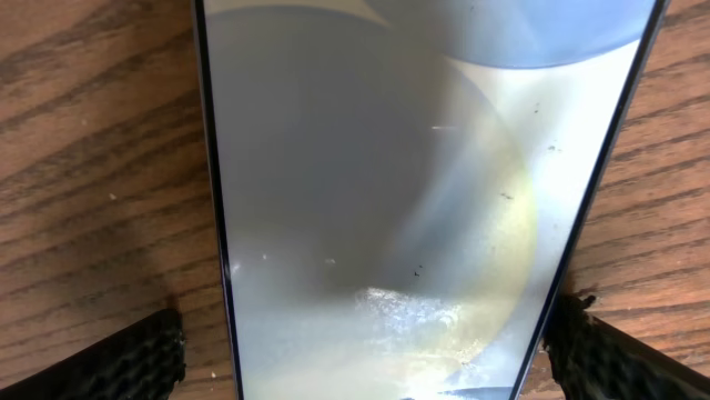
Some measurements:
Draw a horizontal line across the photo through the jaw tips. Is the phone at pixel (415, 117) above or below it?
above
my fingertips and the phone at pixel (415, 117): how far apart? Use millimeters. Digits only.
57
